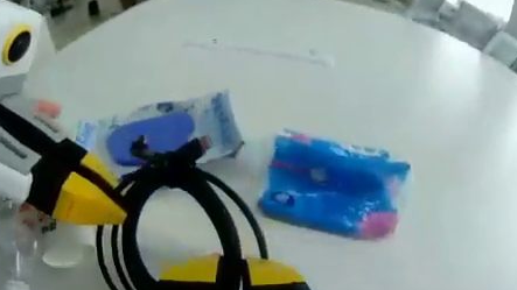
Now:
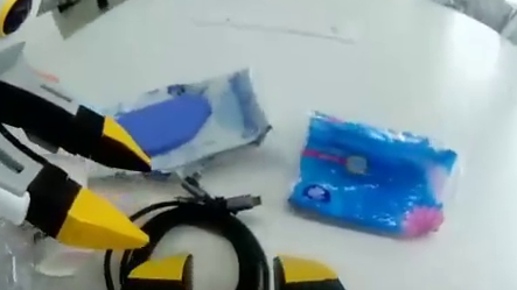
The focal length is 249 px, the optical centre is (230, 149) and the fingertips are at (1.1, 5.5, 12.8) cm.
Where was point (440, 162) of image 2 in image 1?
[396, 173]
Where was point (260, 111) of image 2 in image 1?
[236, 128]
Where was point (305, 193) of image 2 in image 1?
[272, 198]
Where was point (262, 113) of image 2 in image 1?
[237, 130]
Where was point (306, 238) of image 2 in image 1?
[272, 235]
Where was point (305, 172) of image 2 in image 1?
[272, 181]
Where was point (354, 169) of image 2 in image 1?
[316, 178]
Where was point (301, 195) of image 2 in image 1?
[269, 199]
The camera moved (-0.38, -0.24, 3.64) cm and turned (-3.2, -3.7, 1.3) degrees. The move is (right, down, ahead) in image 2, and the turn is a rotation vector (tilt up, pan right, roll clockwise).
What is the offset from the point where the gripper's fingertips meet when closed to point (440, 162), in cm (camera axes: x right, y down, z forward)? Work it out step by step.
Match in image 1: (396, 173)
Lens distortion: too large to triangulate
Depth by eye ~ 14.4 cm
Right of the camera ~ 16.6 cm
Down from the camera ~ 1.0 cm
Offset = (right, down, depth) - fingertips = (16.6, 1.0, 14.4) - (1.1, 5.5, 12.8) = (15.5, -4.5, 1.6) cm
Would closing now pinch that exact spot? no
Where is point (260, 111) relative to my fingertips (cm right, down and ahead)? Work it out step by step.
Match in image 1: (236, 128)
Lens distortion: small
With the camera's turn undone = (236, 128) rotated by (3.2, 3.7, -1.3) degrees = (252, 113)
Parallax in x = 252 - 260 = -8 px, too small to triangulate
Depth by eye ~ 20.2 cm
Right of the camera = (x - centre x) * depth / focal length = (260 - 230) * 20.2 / 249 = 2.4 cm
Down from the camera = (y - centre y) * depth / focal length = (111 - 149) * 20.2 / 249 = -3.1 cm
Offset = (right, down, depth) - fingertips = (2.4, -3.1, 20.2) - (1.1, 5.5, 12.8) = (1.3, -8.6, 7.4) cm
Would closing now pinch that exact spot? no
